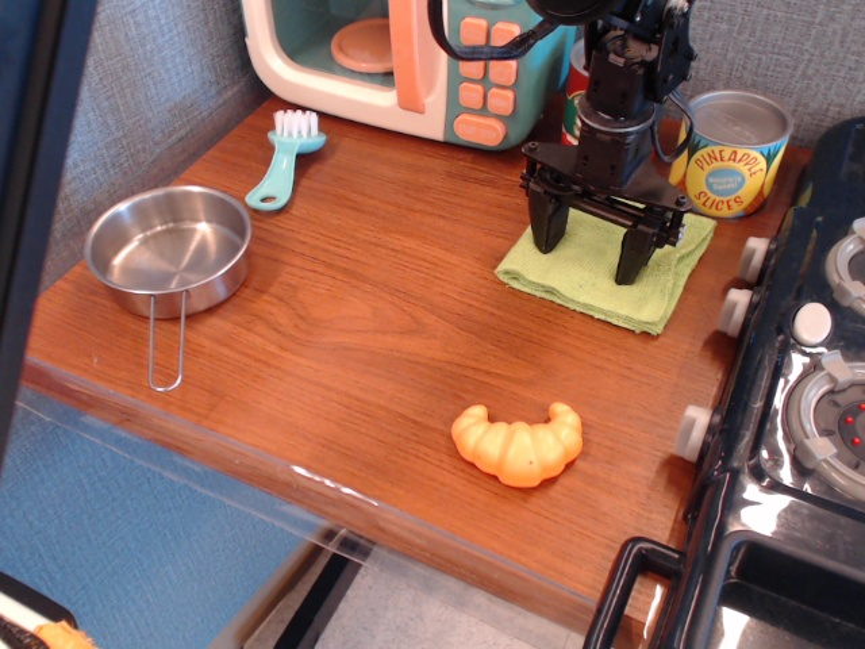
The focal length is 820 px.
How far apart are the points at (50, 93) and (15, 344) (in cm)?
5.0
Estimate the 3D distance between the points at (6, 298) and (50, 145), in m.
0.031
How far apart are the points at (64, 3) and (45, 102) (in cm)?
1.8
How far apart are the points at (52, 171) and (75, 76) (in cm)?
1.8
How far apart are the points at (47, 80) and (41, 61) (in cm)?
0.4
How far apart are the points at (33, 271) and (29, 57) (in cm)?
4.1
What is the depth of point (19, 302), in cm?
16.2
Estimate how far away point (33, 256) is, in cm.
16.1
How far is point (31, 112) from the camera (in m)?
0.150
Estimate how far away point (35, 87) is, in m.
0.149
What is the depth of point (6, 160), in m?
0.149
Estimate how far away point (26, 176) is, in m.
0.153
